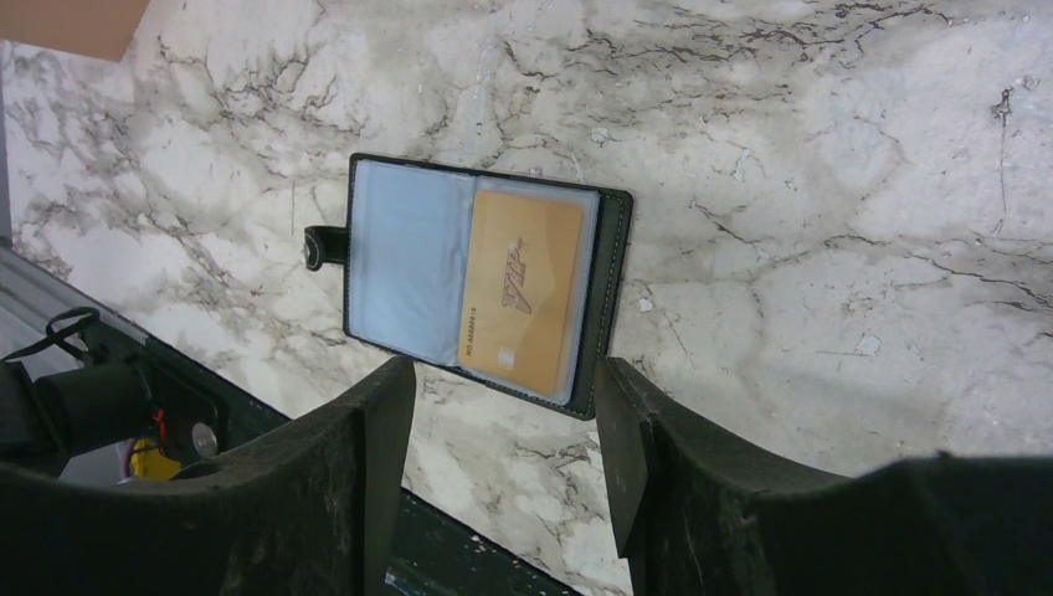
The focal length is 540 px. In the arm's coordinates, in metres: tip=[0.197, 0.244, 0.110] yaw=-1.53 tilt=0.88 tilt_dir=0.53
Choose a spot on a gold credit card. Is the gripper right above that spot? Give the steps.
Gold credit card: at (524, 245)
Going straight down, the gripper lands at: (623, 318)
Error right in the picture ≈ -0.043 m
Error up in the picture ≈ 0.032 m
Picture right, in the arm's axes = (cos(yaw), sin(yaw)) = (cos(-1.53), sin(-1.53)) = (0.041, -0.999)
Picture up, in the arm's axes = (-sin(yaw), cos(yaw)) = (0.999, 0.041)
Move = error right × picture right + error up × picture up = -0.043 × (0.041, -0.999) + 0.032 × (0.999, 0.041) = (0.030, 0.044) m
New position = tip + move = (0.197, 0.244) + (0.030, 0.044) = (0.227, 0.288) m
Length of the move = √(0.030² + 0.044²) = 0.053 m
Lined up (within 0.02 m)? 0.053 ≥ 0.02, so no
